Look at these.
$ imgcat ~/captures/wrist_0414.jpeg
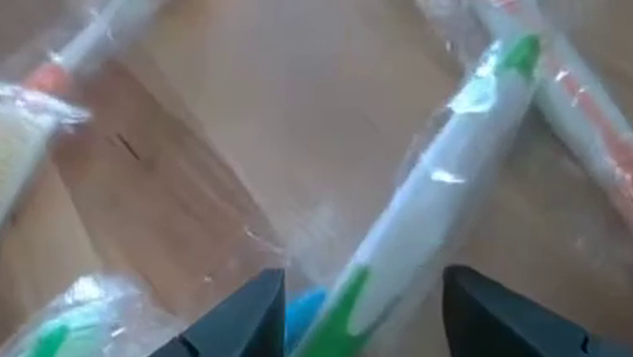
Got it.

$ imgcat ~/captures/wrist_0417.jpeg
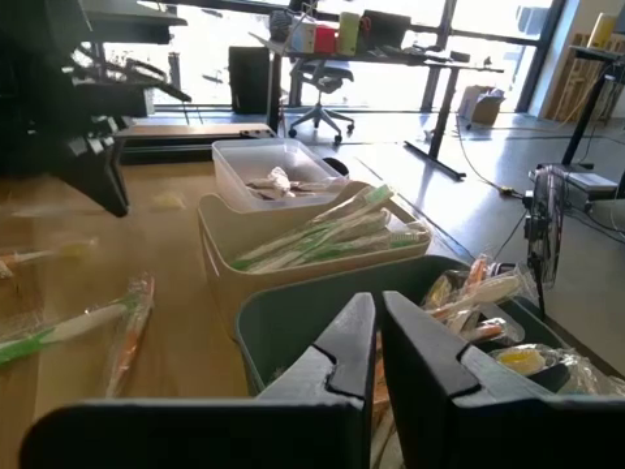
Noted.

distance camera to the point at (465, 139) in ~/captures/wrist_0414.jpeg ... 11.1 centimetres
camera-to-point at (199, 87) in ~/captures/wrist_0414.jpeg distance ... 15.9 centimetres
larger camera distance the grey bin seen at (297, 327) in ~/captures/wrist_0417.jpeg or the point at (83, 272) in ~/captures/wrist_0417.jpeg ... the point at (83, 272) in ~/captures/wrist_0417.jpeg
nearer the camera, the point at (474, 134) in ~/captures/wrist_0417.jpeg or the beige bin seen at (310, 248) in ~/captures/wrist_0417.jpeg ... the beige bin seen at (310, 248) in ~/captures/wrist_0417.jpeg
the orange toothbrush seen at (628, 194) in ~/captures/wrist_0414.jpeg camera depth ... 10.8 centimetres
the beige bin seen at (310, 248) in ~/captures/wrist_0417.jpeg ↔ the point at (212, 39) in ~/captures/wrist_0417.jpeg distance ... 354.0 centimetres
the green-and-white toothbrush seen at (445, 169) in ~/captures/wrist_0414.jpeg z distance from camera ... 10.9 centimetres
